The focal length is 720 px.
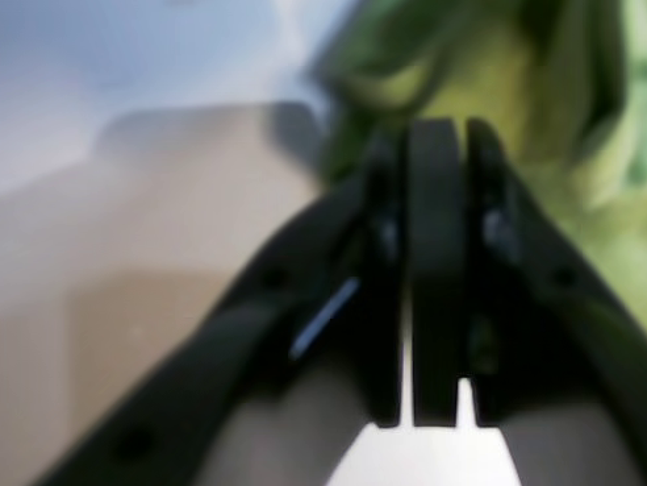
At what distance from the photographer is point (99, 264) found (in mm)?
137

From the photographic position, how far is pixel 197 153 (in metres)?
0.137

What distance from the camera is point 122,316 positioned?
5.51 inches

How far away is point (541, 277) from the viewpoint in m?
0.084

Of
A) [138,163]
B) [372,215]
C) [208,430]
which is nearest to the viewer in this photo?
[208,430]

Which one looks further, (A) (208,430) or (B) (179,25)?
(B) (179,25)

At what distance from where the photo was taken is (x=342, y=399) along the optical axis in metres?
0.097

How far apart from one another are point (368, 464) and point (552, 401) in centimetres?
9.0

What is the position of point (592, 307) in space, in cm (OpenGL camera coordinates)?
(3.1, -0.7, -7.9)

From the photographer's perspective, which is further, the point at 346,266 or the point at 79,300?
the point at 79,300

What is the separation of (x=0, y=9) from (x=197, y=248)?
0.051 meters

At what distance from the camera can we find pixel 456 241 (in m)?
0.094

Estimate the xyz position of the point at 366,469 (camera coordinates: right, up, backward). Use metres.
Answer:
(0.010, -0.051, -0.164)

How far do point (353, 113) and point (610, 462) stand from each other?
0.092m

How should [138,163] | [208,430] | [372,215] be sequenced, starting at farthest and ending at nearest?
[138,163], [372,215], [208,430]

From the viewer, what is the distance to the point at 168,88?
133 millimetres

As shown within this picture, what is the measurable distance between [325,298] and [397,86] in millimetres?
67

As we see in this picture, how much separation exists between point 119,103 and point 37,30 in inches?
0.66

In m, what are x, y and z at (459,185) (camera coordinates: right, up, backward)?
(0.020, 0.008, -0.100)

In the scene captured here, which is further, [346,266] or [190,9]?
[190,9]

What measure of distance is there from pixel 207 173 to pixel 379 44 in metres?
0.042

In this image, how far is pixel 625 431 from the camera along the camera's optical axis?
0.063 meters

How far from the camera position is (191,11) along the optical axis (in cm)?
13.1
